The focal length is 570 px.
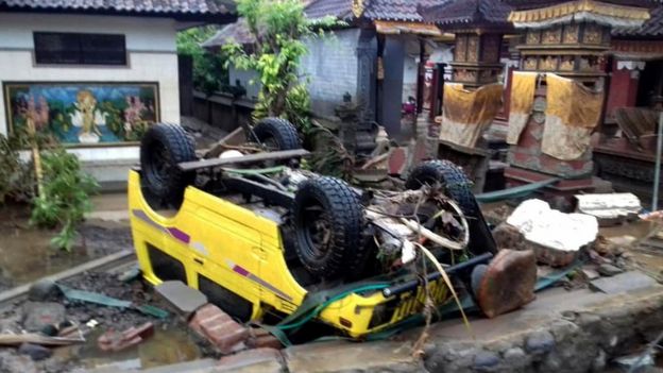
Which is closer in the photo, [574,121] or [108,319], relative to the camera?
[108,319]

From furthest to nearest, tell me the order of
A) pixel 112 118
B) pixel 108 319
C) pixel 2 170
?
pixel 112 118
pixel 2 170
pixel 108 319

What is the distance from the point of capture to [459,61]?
12.0 meters

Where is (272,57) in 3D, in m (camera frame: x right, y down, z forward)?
(-1.28, -2.79, 12.34)

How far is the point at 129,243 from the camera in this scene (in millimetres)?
8039

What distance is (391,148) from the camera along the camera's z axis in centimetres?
1033

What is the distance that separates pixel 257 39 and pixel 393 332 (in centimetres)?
978

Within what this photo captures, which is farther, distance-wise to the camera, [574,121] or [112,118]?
[112,118]

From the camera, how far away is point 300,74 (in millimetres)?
16703

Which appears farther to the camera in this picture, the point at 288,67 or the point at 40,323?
the point at 288,67

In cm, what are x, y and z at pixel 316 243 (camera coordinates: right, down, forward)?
(-12, 45, 444)

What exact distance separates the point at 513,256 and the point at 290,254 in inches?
71.6

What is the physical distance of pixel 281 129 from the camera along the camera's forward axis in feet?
21.3

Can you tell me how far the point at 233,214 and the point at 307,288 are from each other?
95 cm

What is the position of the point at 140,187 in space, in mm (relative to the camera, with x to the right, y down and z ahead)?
(-2086, 12, 6211)

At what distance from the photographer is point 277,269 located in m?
4.52

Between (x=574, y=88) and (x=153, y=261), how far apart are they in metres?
6.57

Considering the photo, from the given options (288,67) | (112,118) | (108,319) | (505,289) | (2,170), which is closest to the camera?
(505,289)

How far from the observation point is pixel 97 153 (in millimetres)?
10750

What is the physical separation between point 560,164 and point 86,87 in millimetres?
8393

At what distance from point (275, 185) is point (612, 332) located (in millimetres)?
3396

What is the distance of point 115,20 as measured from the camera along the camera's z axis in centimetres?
1032

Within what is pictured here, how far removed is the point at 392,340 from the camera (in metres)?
4.43
